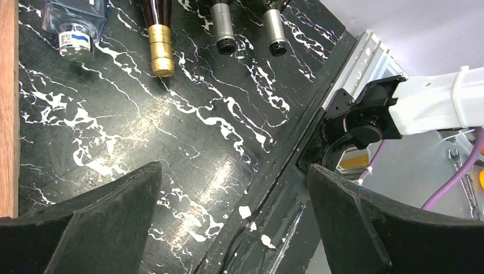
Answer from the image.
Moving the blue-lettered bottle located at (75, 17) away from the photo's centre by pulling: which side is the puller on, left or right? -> left
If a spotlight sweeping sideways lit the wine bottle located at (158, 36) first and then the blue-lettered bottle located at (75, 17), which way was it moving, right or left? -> left
